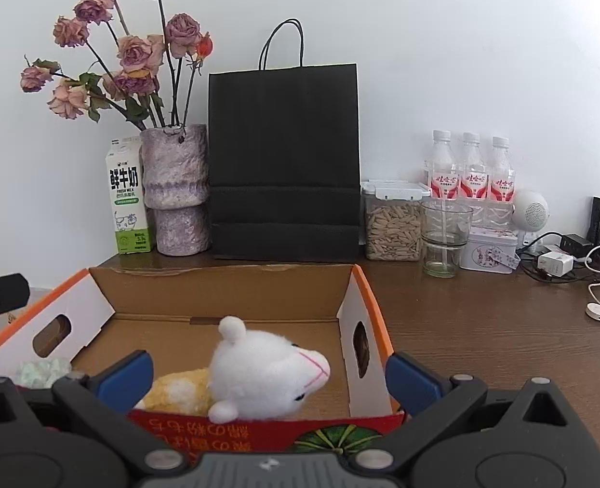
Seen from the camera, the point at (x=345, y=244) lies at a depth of 593 millimeters.
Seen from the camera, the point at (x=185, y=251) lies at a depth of 649 millimeters.
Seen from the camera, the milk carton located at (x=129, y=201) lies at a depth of 640 millimeters.
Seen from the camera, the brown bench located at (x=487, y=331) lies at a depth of 374 millimeters.
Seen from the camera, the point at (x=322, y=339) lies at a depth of 372 millimeters.
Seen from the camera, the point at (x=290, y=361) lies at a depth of 170 millimeters.
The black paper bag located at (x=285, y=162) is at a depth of 574 millimeters.
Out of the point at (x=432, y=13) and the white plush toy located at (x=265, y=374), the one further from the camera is the point at (x=432, y=13).
